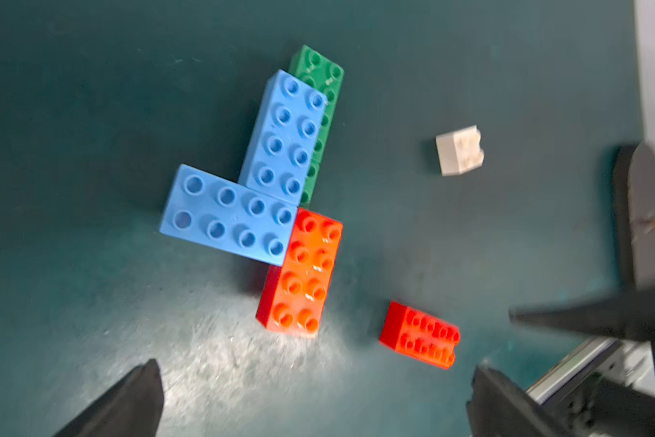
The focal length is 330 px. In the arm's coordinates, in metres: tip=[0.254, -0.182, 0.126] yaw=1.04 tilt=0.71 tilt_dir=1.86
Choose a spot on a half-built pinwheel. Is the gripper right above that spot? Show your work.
Half-built pinwheel: pixel (254, 218)
Going straight down, the gripper lands at: (221, 300)
Offset right in the image ~ 0.006 m
Offset up in the image ~ 0.047 m
Image right, in the arm's axes = (cos(yaw), sin(yaw)) = (cos(1.04), sin(1.04)) = (0.506, 0.862)
Image up, in the arm's axes = (-sin(yaw), cos(yaw)) = (-0.862, 0.506)
Move = offset right * image right + offset up * image up = 0.006 * (0.506, 0.862) + 0.047 * (-0.862, 0.506) = (-0.037, 0.029) m
Goal = tip + move = (0.254, -0.182) + (-0.037, 0.029) = (0.217, -0.153) m
Distance to move = sqrt((-0.037)**2 + 0.029**2) = 0.047 m
Lined up (within 0.02 m)? 0.047 >= 0.02, so no
